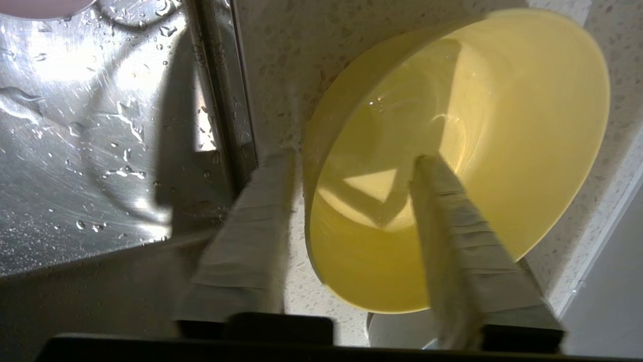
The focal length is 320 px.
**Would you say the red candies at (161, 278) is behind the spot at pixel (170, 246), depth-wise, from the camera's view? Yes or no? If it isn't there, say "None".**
None

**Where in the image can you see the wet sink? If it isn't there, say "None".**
(101, 126)

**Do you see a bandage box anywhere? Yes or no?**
no

